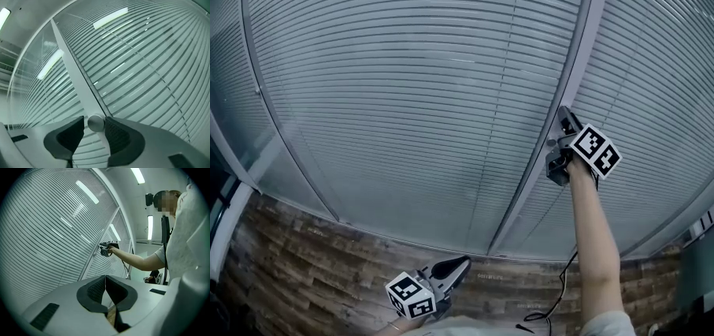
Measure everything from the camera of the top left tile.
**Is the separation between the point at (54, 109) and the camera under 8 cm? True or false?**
False

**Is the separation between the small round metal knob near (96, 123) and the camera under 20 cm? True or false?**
True

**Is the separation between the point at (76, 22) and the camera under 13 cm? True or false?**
False

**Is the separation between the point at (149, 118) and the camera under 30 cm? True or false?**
True

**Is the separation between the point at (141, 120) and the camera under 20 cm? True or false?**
True

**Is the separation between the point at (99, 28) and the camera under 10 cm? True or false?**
False

